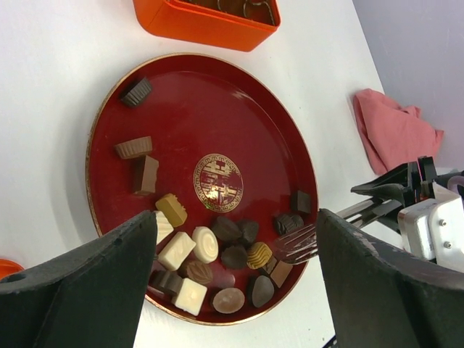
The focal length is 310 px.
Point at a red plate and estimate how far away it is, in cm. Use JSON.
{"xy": [231, 117], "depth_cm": 40.6}
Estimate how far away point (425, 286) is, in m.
0.061
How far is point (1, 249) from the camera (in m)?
0.232
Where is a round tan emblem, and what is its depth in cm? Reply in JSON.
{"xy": [219, 180], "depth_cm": 36.8}
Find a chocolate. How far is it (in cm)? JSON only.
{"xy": [206, 244], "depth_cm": 32.5}
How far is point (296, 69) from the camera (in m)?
0.527
